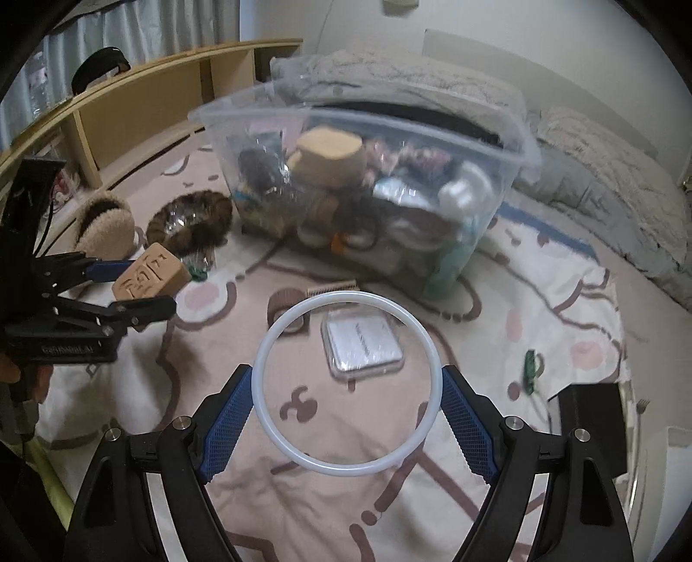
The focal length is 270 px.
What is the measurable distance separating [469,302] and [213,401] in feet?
0.982

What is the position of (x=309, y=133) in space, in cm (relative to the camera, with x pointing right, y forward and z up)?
(-4.2, 24.8, 17.7)

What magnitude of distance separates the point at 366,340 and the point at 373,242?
107 mm

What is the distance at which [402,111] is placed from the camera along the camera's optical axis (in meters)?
0.278

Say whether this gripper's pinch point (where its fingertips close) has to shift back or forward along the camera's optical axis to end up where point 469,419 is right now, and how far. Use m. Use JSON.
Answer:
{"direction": "back", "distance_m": 0.054}

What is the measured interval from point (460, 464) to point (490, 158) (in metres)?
0.243

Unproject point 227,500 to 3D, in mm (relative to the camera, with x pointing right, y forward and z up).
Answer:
(-98, 154, -166)

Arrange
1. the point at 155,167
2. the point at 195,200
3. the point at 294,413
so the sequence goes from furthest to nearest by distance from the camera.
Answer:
1. the point at 155,167
2. the point at 195,200
3. the point at 294,413

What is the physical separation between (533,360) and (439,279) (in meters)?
0.143

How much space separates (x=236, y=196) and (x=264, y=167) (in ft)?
0.298

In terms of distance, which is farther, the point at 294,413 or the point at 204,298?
the point at 204,298

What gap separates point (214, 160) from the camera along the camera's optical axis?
490 mm

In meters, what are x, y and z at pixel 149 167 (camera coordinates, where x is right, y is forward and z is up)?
(-0.539, 0.508, 0.353)

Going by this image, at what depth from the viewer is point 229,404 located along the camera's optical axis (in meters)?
0.081

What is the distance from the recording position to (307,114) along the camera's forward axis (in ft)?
0.565

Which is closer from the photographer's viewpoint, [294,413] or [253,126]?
[294,413]

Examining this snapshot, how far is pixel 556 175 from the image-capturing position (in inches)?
18.55

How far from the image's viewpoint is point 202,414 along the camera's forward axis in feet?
0.239

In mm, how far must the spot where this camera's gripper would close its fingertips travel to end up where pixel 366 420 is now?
111

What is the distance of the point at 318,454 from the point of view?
0.191 m

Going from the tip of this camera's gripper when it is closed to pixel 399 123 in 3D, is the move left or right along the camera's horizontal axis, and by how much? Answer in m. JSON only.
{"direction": "right", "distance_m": 0.034}

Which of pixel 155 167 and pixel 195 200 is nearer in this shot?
pixel 195 200

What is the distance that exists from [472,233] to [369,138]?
0.128 m

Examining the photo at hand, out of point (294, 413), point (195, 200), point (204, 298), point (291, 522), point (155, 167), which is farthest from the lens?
point (155, 167)

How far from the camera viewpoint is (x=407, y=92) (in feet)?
1.015

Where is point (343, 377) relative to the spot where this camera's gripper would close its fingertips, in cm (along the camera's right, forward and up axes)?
(-0.6, 11.0, -3.8)

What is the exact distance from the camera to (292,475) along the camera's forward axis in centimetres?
17.7
